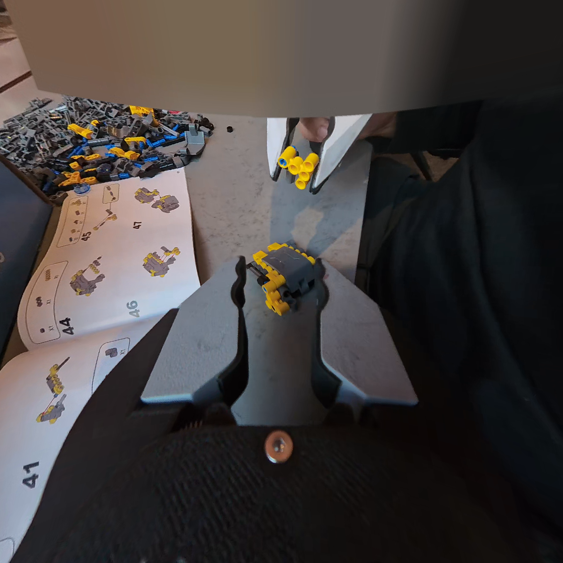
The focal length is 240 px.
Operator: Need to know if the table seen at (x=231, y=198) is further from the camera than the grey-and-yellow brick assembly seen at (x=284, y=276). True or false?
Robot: true
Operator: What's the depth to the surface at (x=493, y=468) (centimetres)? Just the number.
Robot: 17.9
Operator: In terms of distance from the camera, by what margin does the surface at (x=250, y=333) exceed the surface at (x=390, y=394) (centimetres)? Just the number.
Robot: 11.1
